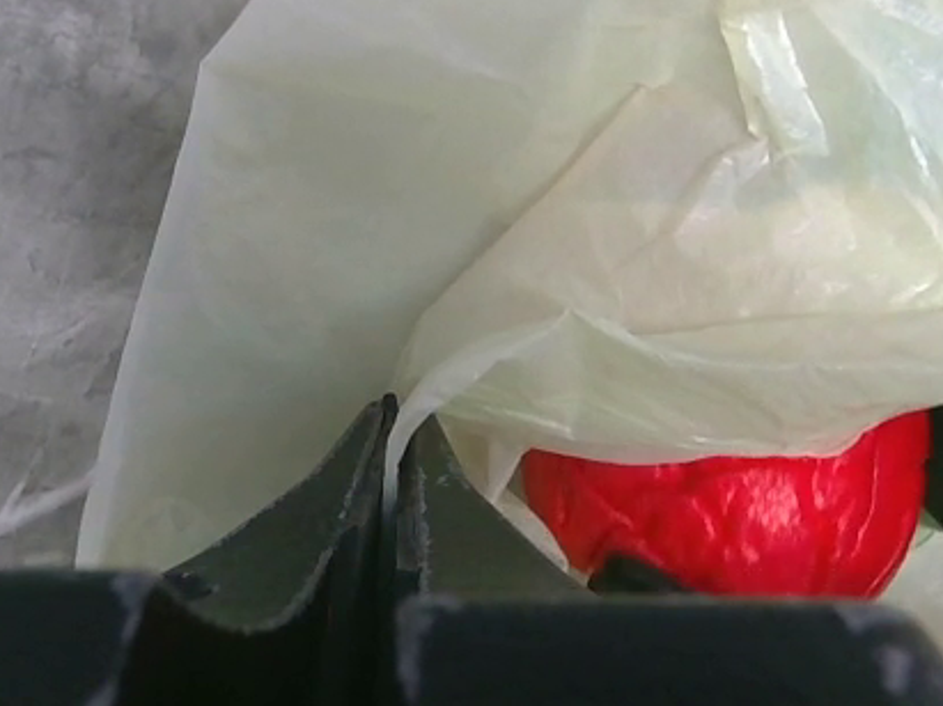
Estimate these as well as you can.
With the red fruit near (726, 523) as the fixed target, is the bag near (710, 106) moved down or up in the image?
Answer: down
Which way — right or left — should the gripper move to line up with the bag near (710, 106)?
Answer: right
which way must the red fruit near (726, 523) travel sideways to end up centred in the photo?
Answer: left
